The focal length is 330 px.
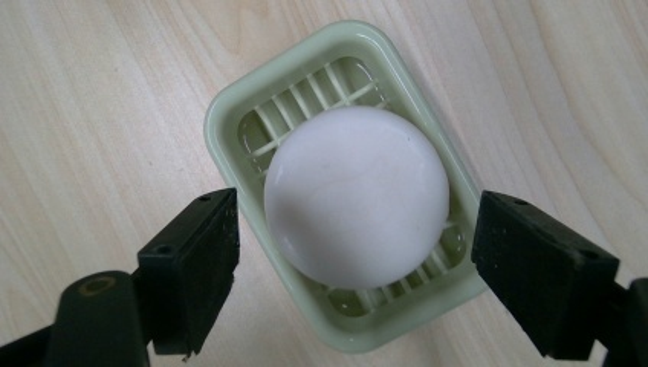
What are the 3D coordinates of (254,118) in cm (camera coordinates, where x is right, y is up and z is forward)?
(-3.2, 3.0, 15.3)

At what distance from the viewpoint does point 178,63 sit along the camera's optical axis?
0.545 feet

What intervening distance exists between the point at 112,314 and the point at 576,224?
18.6 centimetres

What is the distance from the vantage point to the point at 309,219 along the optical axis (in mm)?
113

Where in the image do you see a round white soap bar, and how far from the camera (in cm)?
[355,196], 11.1 cm

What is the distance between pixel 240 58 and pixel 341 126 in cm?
8.3

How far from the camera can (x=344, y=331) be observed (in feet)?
0.44

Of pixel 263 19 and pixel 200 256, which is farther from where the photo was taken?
pixel 263 19

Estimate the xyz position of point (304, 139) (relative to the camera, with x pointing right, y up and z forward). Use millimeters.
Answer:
(-6, 15, 112)

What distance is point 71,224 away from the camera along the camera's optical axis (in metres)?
0.17

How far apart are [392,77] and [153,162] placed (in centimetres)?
12.4

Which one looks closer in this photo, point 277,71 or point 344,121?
point 344,121

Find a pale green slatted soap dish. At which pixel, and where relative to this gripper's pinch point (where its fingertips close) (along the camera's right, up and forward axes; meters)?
(230,115), offset (-0.047, 0.034, 0.024)

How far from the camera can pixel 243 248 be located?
0.553 ft

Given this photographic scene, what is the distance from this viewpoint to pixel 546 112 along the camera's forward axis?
15.5 centimetres

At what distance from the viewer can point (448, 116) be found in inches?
6.24

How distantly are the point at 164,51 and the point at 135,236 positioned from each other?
0.10 meters

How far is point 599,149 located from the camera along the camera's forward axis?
154 mm

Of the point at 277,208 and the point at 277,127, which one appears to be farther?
the point at 277,127
